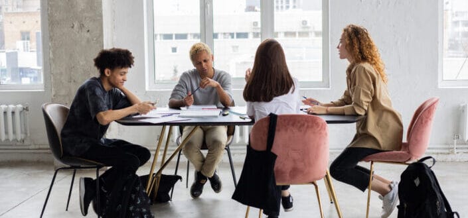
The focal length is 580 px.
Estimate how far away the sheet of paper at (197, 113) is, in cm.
355.6
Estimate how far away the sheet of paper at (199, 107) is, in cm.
392.5
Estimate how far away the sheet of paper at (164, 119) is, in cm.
337.4
